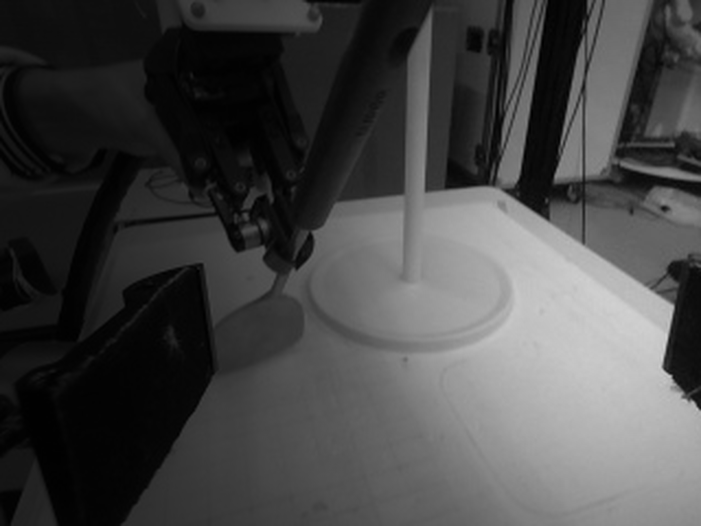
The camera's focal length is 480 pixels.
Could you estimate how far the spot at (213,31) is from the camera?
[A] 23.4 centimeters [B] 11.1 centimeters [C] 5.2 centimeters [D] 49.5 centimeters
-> [A] 23.4 centimeters
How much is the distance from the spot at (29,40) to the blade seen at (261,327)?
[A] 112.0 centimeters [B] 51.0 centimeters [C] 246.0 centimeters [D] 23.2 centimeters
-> [C] 246.0 centimeters
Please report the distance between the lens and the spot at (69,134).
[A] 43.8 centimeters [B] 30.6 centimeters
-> [B] 30.6 centimeters
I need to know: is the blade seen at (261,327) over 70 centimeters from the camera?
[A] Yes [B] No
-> [B] No
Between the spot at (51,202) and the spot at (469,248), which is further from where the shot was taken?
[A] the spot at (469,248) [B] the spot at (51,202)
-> [B] the spot at (51,202)
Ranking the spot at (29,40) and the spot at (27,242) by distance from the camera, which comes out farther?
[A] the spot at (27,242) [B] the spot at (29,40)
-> [B] the spot at (29,40)
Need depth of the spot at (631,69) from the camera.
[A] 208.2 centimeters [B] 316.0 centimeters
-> [A] 208.2 centimeters
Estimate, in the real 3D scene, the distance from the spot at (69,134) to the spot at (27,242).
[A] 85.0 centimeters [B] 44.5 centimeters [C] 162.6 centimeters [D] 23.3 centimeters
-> [C] 162.6 centimeters
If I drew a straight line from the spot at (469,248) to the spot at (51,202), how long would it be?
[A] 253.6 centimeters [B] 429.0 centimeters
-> [A] 253.6 centimeters
